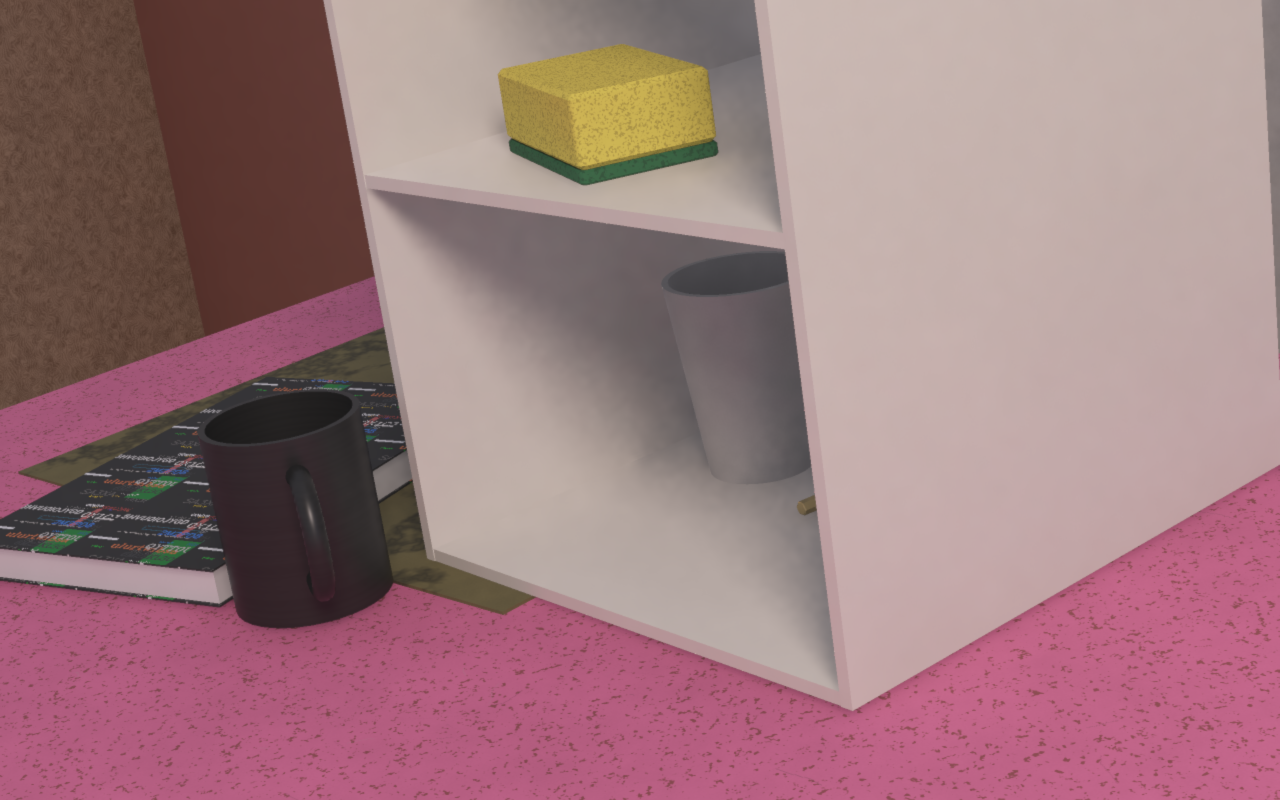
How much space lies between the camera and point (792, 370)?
0.990m

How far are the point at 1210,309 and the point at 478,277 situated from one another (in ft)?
1.048

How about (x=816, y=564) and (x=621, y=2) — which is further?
(x=621, y=2)

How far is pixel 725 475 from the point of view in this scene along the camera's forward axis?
101.3 centimetres

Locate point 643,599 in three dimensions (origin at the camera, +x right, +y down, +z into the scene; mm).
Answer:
(1, 83, 901)

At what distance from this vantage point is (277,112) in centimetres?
278.5

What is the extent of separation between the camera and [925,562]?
809mm

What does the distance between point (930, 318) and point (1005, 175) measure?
2.48 inches

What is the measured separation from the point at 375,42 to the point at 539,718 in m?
0.299

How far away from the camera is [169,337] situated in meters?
3.065

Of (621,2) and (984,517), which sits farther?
(621,2)

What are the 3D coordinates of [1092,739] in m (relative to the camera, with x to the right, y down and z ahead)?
(0.157, 0.118, 0.754)

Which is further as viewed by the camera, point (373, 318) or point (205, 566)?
point (373, 318)

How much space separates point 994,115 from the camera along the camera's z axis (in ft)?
2.610

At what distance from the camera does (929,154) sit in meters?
0.776

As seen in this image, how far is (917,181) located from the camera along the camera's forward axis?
2.538ft

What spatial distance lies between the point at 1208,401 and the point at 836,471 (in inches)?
8.81
